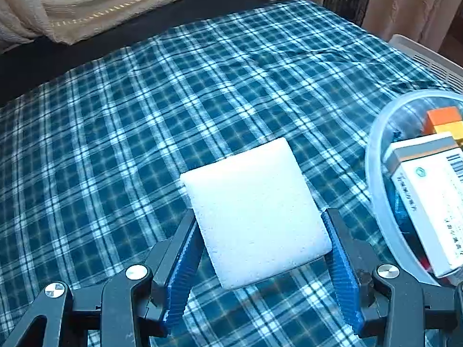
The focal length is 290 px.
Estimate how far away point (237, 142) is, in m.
0.24
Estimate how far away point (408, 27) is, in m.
0.96
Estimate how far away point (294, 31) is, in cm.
35.9
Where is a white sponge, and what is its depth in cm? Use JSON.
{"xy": [258, 218], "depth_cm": 10.5}
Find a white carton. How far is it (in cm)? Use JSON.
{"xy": [451, 209], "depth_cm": 16.3}
